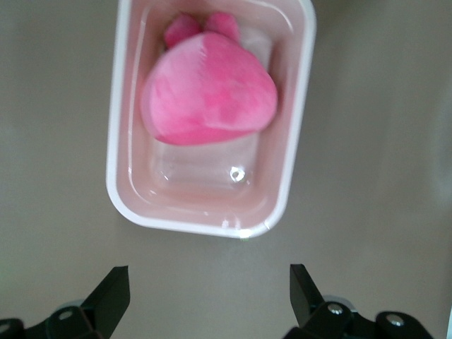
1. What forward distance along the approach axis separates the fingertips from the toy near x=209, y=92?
approx. 7.6 inches
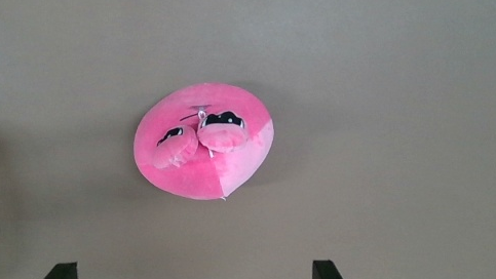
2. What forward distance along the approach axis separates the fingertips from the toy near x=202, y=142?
approx. 10.7 inches
